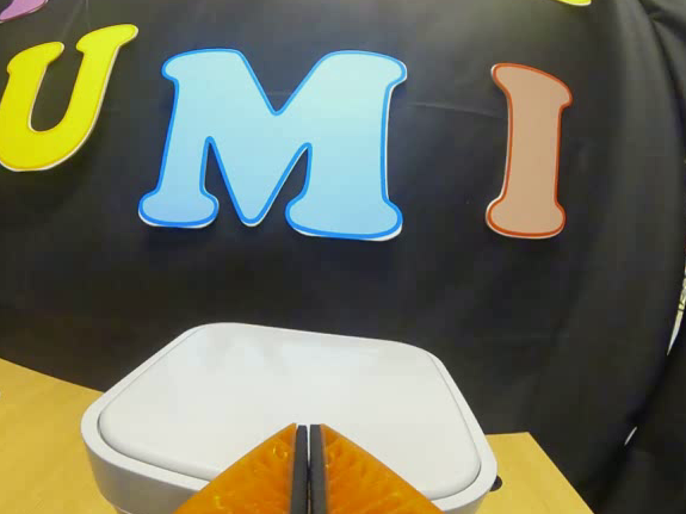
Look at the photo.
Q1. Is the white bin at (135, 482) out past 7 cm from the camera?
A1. yes

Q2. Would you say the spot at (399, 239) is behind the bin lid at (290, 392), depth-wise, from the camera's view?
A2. yes

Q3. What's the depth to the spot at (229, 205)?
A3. approx. 45.6 cm

